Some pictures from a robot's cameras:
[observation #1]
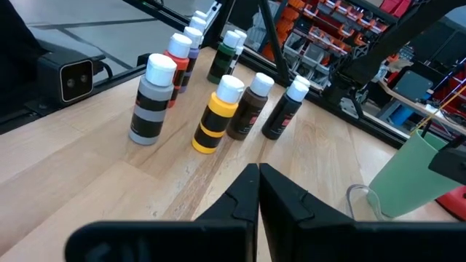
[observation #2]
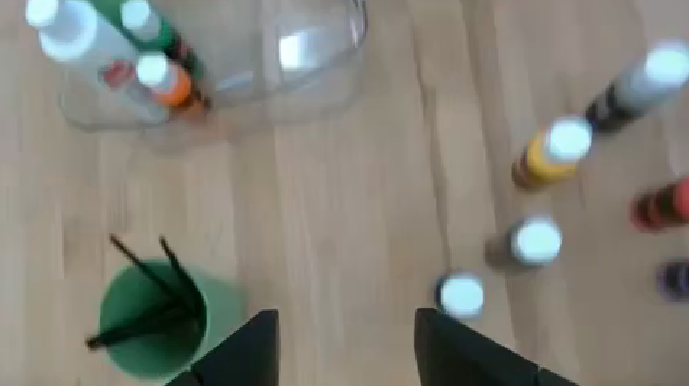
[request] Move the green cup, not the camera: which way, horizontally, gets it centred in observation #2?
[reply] right
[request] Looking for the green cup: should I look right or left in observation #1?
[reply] right
